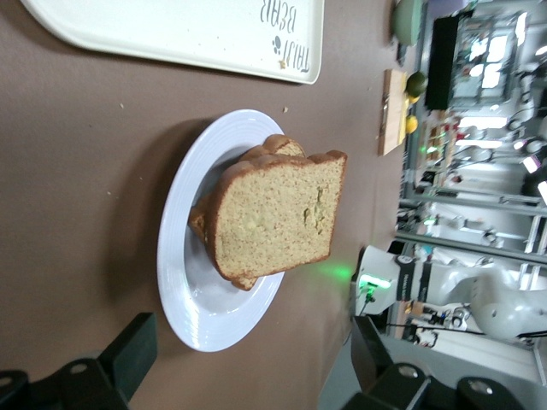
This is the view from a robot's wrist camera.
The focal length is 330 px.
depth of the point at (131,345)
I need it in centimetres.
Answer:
It's roughly 12.4 centimetres from the lens.
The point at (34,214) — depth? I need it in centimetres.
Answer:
It's roughly 17.8 centimetres from the lens.
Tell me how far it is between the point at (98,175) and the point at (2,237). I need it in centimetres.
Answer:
Close to 6.1 centimetres.
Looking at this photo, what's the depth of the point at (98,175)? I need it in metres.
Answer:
I'd say 0.207 metres.
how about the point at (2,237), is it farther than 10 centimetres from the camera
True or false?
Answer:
true
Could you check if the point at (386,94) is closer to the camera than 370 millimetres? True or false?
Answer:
false
